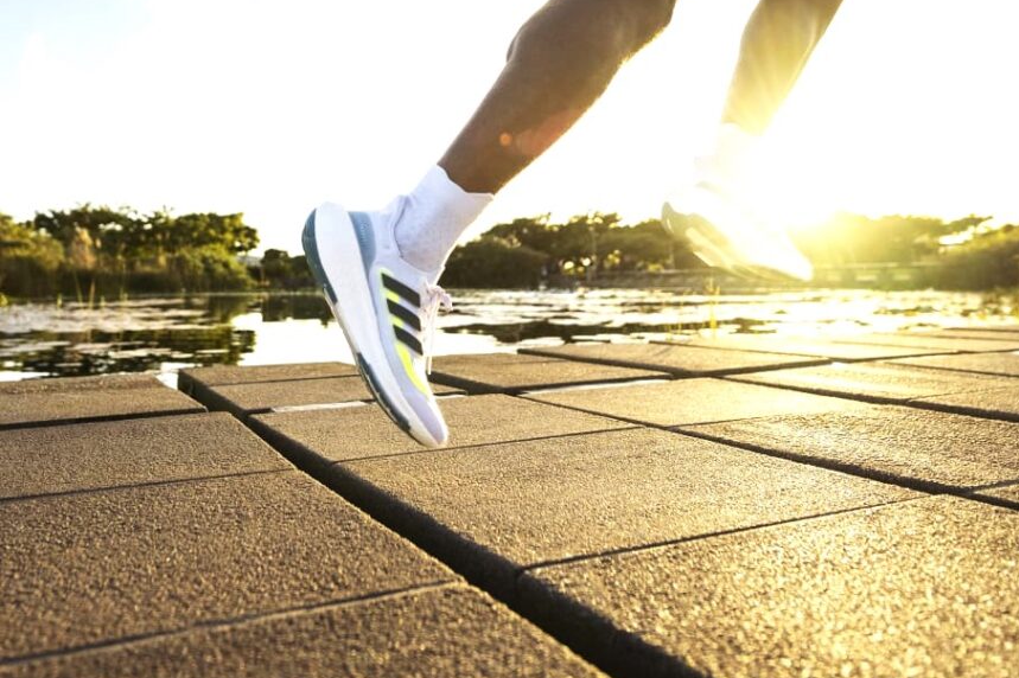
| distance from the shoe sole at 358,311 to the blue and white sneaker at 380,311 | 0.02 m |
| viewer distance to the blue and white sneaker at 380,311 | 1.59 m |
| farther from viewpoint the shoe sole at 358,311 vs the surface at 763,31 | the surface at 763,31 |
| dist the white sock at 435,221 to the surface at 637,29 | 0.30 m |
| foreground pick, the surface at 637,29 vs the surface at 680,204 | the surface at 637,29 |
